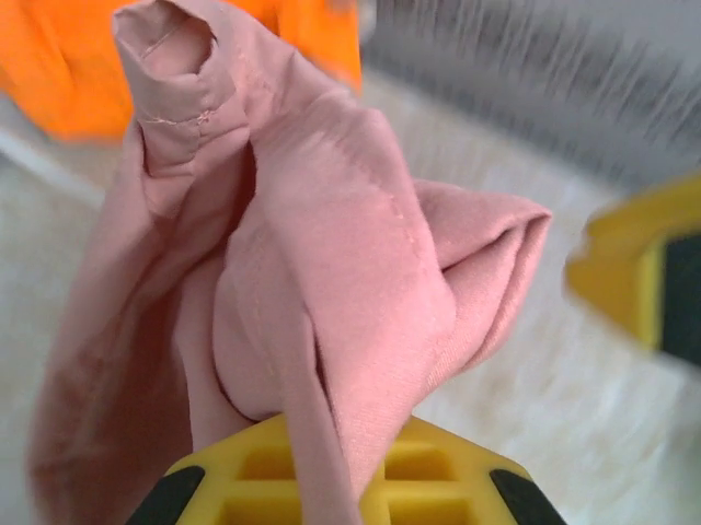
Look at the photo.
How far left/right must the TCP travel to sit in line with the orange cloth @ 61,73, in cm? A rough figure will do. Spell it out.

Left twenty-five centimetres

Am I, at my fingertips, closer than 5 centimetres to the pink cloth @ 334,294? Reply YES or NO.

YES

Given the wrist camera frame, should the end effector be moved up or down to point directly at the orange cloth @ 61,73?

Up

